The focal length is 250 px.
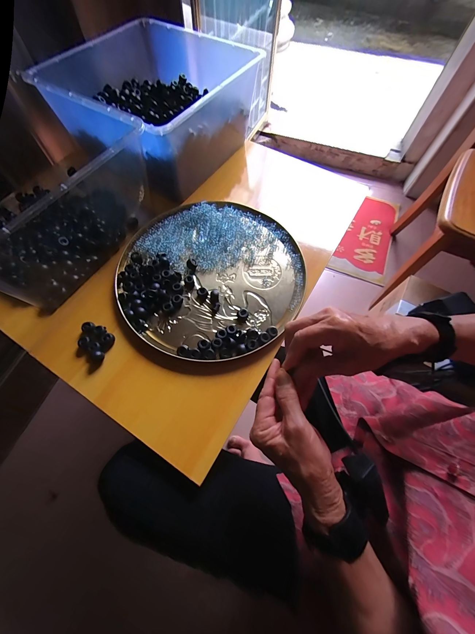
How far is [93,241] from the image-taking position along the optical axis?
1.307 ft

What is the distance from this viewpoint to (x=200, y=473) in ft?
0.97

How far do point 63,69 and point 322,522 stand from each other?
769mm

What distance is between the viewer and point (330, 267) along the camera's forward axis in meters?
1.03

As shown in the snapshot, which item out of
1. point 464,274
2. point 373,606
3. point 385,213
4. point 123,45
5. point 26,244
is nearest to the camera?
point 373,606

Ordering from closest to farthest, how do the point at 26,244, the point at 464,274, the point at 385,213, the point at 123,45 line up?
the point at 26,244
the point at 123,45
the point at 464,274
the point at 385,213

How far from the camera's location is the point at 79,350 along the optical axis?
0.34 metres

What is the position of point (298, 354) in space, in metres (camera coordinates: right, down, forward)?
(0.067, 0.041, 0.270)

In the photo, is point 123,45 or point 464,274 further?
point 464,274

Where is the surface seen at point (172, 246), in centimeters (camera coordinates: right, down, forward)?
(-11.0, -11.8, 41.1)

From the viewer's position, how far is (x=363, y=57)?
1.84 meters

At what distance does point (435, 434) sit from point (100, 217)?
57.1 centimetres

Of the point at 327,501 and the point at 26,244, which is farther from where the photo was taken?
the point at 26,244

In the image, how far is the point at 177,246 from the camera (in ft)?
1.35

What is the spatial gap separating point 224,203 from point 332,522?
47.8cm

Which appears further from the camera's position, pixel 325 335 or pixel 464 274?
pixel 464 274

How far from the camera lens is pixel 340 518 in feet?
0.79

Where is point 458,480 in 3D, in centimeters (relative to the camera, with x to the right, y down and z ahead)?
(21.5, 15.9, 23.9)

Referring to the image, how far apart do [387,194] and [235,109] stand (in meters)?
1.11

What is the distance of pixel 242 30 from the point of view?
794mm

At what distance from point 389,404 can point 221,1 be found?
1.05 meters

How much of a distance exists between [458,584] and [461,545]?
48 mm

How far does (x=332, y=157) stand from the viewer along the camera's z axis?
4.183ft
